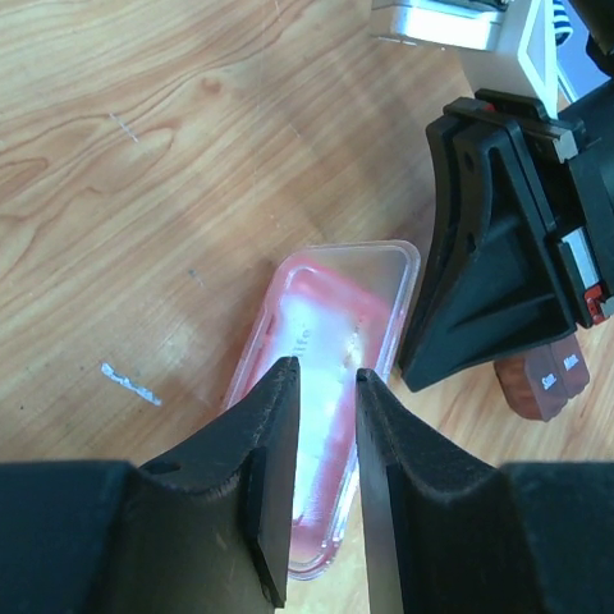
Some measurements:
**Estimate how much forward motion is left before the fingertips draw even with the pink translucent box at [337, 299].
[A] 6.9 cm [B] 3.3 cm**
A

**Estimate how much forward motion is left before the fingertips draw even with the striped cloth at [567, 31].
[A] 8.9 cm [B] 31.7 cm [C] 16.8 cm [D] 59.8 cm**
B

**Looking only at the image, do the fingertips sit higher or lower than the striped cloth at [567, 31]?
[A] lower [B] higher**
A

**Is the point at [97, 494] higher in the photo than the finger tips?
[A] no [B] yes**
A

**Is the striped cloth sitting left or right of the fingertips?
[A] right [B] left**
A

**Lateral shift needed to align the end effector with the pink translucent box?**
Right by 0.4 cm

